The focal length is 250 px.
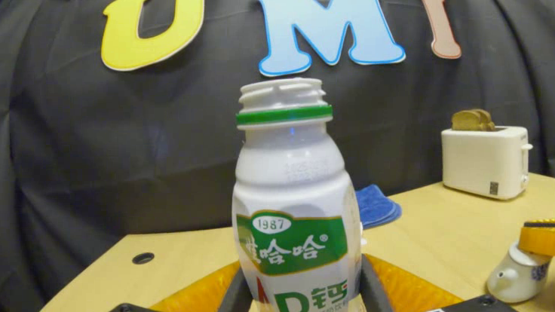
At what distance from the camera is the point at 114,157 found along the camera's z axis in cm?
50.1

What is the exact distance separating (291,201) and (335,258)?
1.39 inches

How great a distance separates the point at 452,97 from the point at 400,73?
0.18m

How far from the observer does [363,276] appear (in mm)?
108

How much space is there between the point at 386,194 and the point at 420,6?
624mm

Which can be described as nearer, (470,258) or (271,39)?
(470,258)

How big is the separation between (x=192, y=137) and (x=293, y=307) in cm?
47.3

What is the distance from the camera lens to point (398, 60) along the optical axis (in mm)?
494

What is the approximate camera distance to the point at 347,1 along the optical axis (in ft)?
1.56

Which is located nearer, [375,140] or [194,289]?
[194,289]

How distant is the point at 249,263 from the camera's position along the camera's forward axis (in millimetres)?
98

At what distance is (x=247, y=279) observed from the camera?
107 millimetres

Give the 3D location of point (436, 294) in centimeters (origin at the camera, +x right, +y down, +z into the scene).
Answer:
(6.9, 7.2, 7.3)

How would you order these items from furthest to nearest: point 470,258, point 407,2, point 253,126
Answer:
point 407,2
point 470,258
point 253,126

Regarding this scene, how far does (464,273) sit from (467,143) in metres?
0.34

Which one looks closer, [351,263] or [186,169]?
[351,263]

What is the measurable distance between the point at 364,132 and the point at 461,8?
637 mm

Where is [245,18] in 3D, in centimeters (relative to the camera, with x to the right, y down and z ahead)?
(-8.3, -36.3, 47.6)

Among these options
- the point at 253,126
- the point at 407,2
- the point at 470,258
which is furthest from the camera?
the point at 407,2

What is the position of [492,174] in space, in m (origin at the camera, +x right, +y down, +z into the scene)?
(0.430, 0.043, 0.341)

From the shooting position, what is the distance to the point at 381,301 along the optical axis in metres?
0.08

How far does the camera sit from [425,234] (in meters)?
0.32

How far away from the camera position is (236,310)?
0.09 meters
